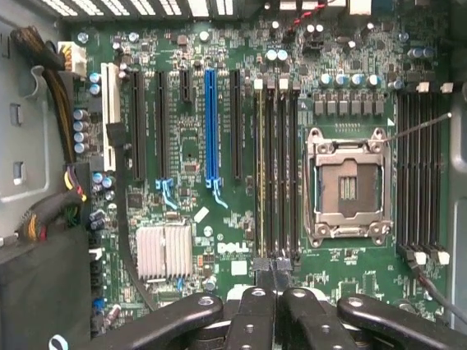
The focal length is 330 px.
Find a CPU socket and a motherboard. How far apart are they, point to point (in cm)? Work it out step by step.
CPU socket: at (347, 177), depth ~ 27.9 cm
Motherboard: at (261, 122), depth ~ 27.0 cm
Offset in the image plane ~ 8.8 cm
Depth offset = 27.9 - 27.0 = 0.9 cm
Straight-line distance = sqrt(offset in the image plane**2 + depth offset**2) = sqrt(8.8**2 + 0.9**2) = 8.8 cm
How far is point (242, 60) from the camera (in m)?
0.27
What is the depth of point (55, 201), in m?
0.21
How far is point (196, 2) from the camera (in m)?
0.24
